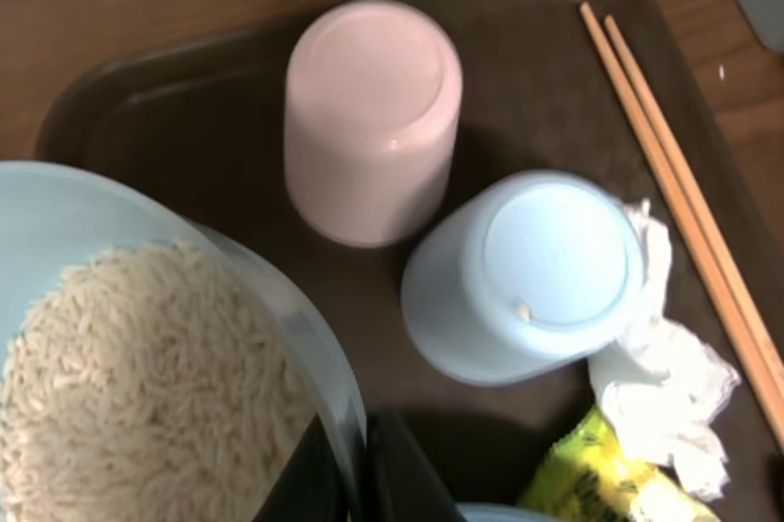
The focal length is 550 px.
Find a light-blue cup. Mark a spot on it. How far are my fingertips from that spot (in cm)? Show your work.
Where the fingertips would meet: at (350, 437), depth ≈ 9.5 cm
Light-blue cup: at (524, 276), depth ≈ 16.1 cm
Ahead = object depth - fingertip depth = 16.1 - 9.5 = 6.6 cm
Right of the fingertips ≈ 5.0 cm
Down from the fingertips ≈ -2.4 cm
Straight-line distance = √(ahead² + right² + down²) = √(6.6² + 5.0² + (-2.4)²) = 8.6 cm
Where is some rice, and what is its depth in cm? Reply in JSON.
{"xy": [152, 407], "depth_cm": 13.9}
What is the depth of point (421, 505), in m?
0.061
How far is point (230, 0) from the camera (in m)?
0.277
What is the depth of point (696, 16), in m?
0.282
